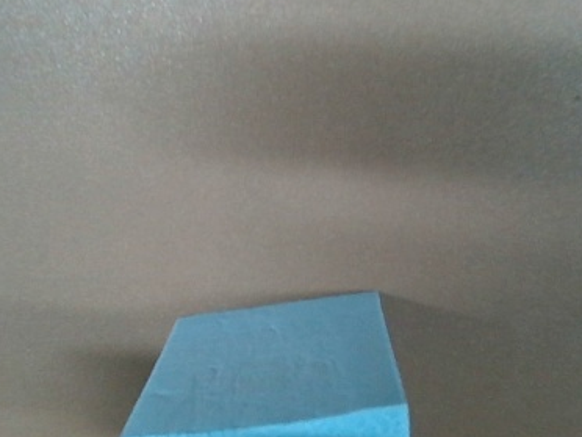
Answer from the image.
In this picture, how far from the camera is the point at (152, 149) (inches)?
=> It's 6.4 in away.
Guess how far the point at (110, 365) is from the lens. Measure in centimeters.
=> It's 18.0 cm away.
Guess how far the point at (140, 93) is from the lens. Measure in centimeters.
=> It's roughly 16.0 cm from the lens.
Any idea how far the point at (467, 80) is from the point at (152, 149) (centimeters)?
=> They're about 8.4 cm apart.
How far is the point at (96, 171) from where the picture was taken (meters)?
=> Estimated at 0.165 m.
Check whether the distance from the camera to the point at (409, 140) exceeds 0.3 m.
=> No
